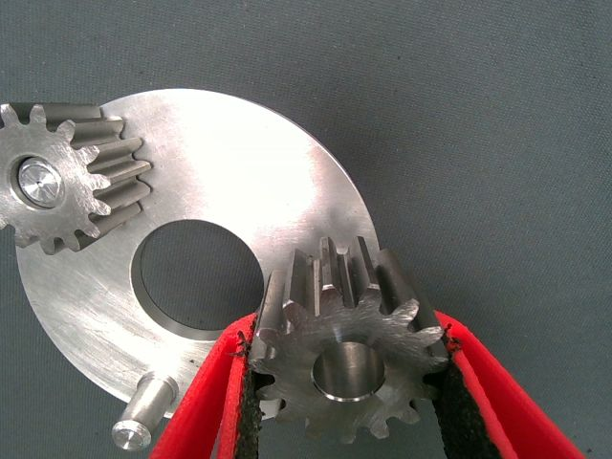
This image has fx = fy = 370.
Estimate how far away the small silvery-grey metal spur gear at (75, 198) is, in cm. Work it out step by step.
Physical span ≈ 4.2 cm
Edge pixels: (75, 105), (75, 251)
Span in pixels = 251 − 105 = 146 px
Depth = focal length × physical span / span in pixels = 370 × 4.2 / 146 = 10.6 cm
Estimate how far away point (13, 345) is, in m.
0.158
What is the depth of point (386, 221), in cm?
13.5
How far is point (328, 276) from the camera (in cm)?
7.4
